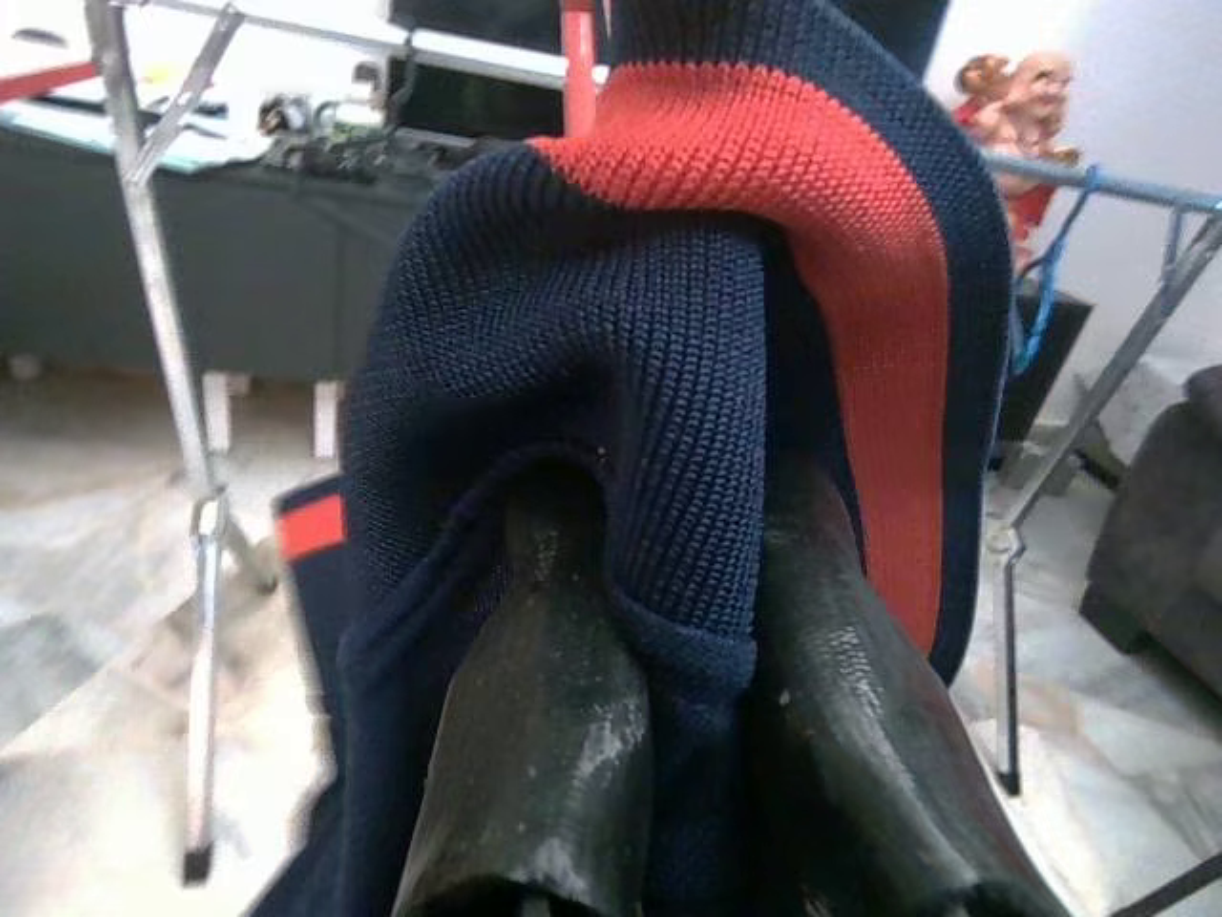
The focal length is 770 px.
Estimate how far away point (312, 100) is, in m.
1.342
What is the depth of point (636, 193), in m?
0.065
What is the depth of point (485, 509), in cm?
8.5
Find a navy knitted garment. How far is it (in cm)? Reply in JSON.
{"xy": [694, 243], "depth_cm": 6.5}
